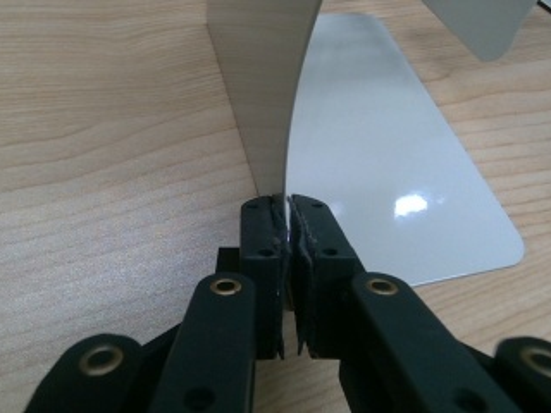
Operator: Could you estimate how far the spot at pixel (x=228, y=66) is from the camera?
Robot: 13.6 cm
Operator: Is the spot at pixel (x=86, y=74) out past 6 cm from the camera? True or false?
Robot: true
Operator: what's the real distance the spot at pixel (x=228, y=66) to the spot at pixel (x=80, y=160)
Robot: 6.2 cm
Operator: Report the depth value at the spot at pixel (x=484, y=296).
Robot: 12.2 cm
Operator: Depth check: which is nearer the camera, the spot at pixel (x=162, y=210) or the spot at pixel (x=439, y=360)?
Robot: the spot at pixel (x=439, y=360)
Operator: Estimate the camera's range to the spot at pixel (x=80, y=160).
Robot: 12.1 cm
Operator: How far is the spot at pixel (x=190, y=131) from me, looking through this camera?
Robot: 13.6 cm
